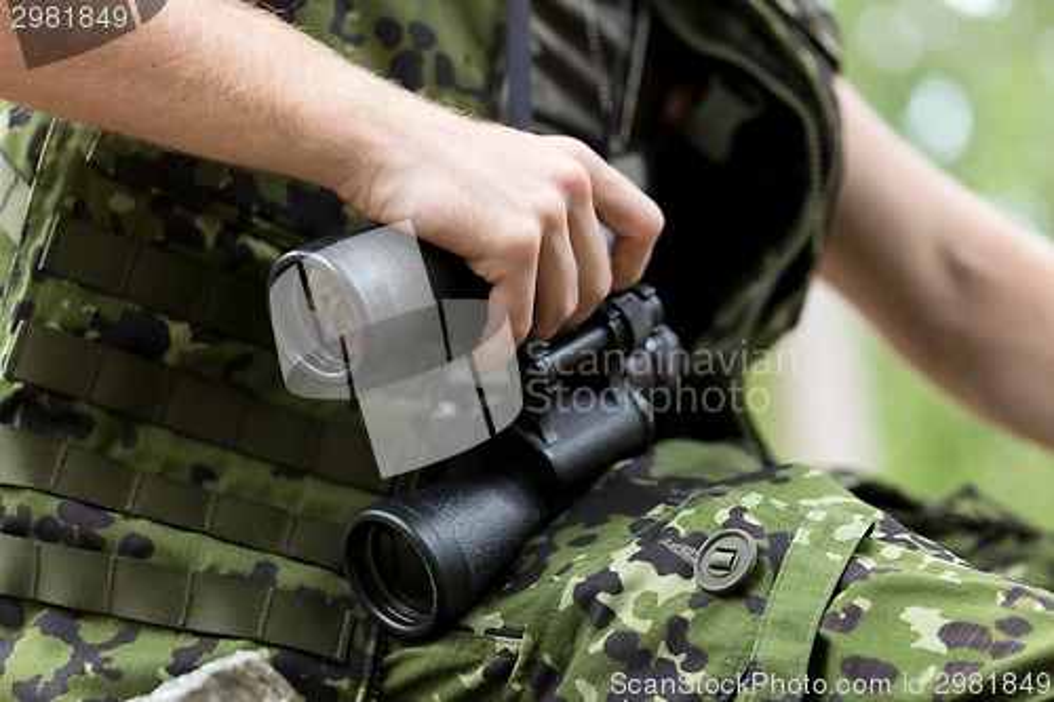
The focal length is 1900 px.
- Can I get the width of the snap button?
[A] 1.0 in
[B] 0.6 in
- A
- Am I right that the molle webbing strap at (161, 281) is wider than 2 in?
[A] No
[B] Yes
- A
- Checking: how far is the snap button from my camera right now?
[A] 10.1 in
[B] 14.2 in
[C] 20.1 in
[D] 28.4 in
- D
